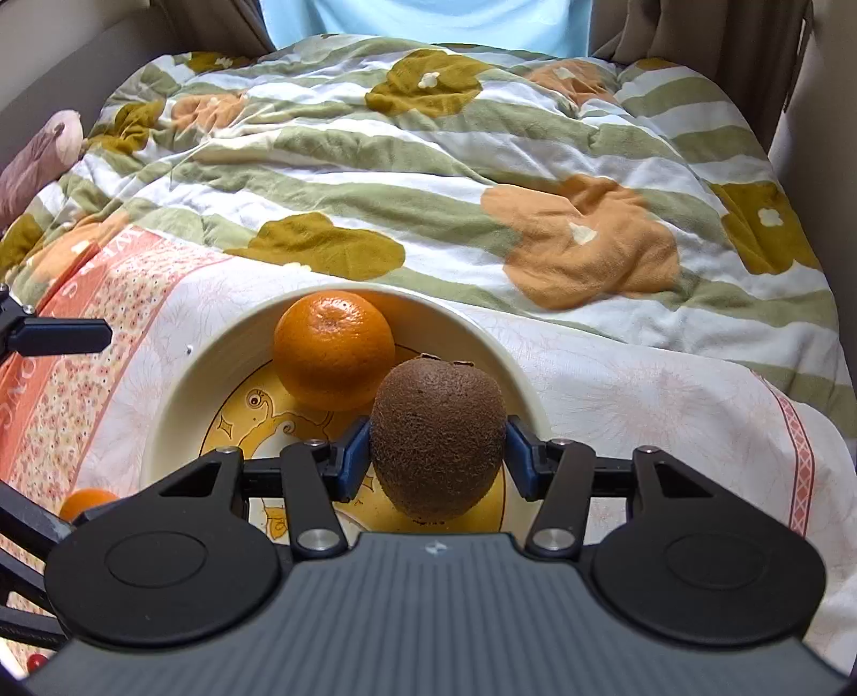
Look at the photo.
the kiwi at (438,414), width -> 4.2 cm.
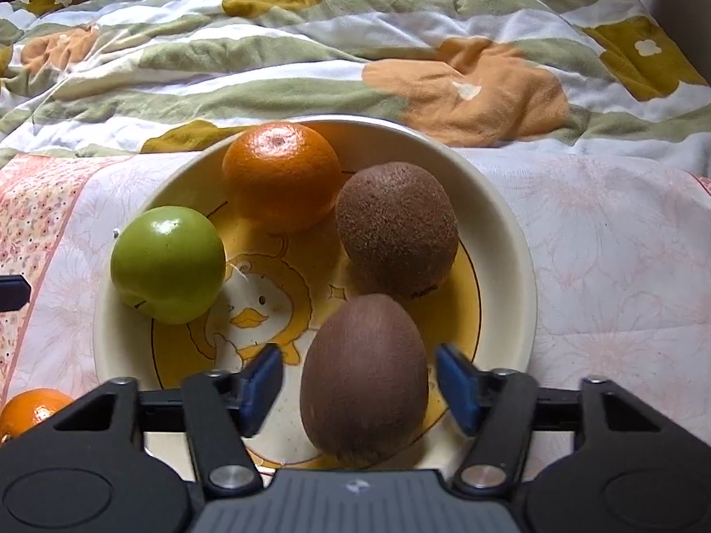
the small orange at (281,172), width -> 5.6 cm.
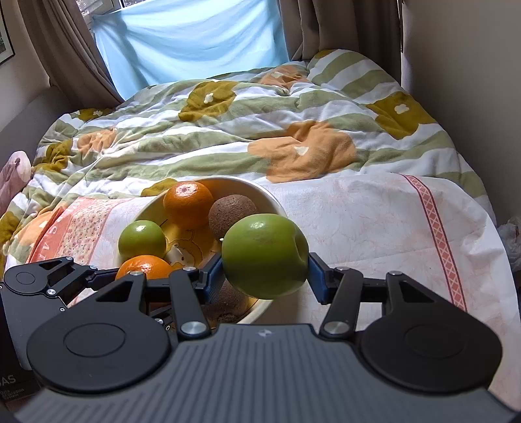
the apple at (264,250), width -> 4.4 cm.
